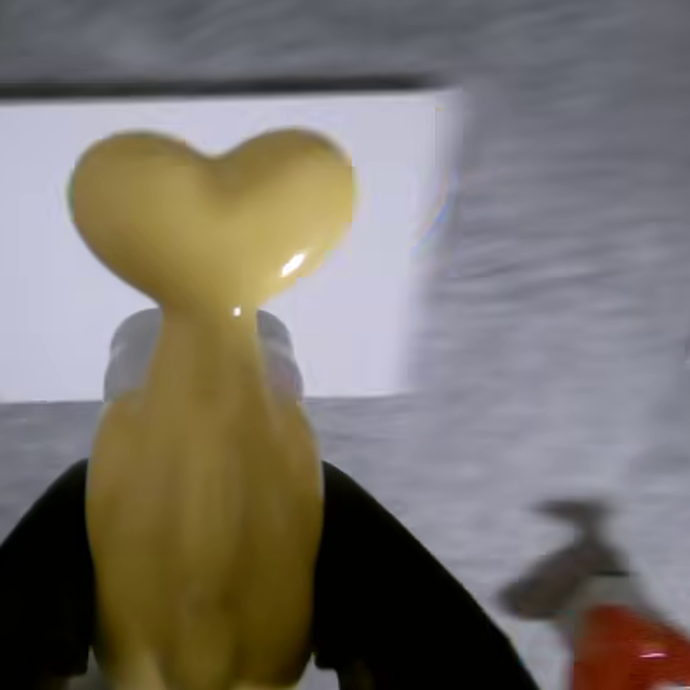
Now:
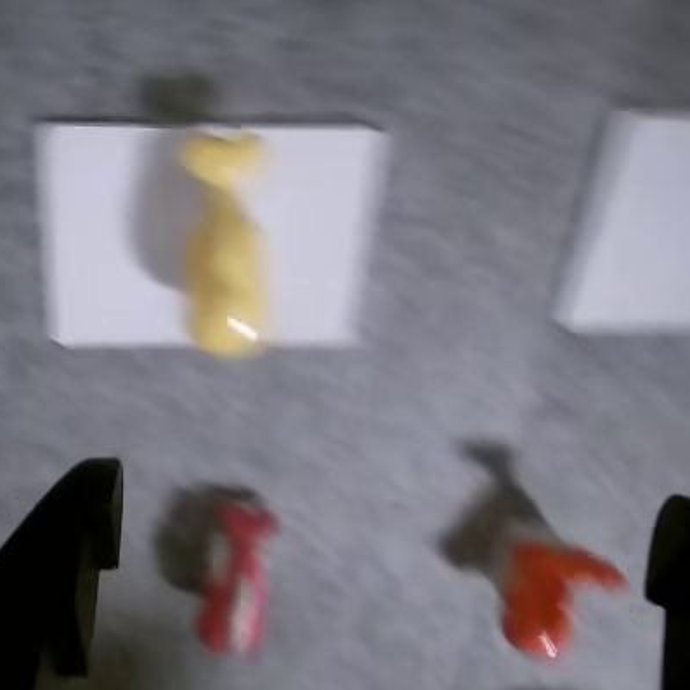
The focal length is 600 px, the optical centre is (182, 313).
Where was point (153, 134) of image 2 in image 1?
moved
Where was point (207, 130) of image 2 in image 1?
moved
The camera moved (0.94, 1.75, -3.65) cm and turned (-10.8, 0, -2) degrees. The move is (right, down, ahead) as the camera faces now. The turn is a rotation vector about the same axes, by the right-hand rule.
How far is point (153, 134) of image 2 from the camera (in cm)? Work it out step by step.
Same point in image 1: it moved, so can't triangulate
Depth: about 25.9 cm
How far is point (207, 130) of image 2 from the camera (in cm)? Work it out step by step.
Same point in image 1: it moved, so can't triangulate
Depth: about 26.1 cm
